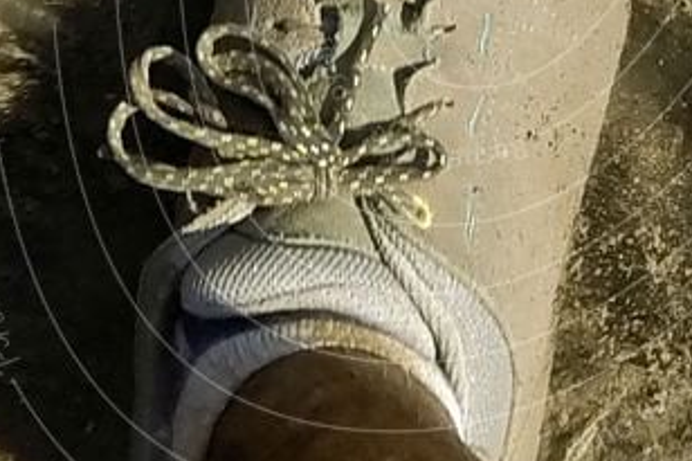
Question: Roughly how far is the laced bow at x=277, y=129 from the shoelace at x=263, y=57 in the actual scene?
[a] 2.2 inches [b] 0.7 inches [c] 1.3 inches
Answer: b

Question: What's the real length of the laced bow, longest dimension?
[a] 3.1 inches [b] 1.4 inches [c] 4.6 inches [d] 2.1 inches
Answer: a

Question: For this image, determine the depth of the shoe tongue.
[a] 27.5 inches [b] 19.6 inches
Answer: b

